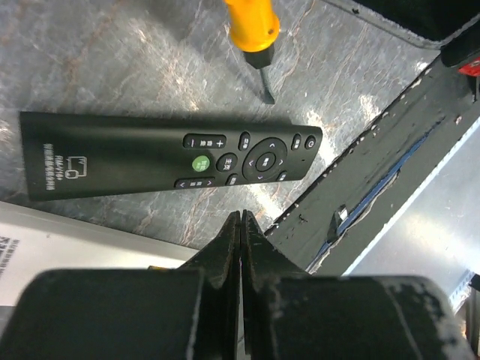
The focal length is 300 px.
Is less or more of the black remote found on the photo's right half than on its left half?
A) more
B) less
B

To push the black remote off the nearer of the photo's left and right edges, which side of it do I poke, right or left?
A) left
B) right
B

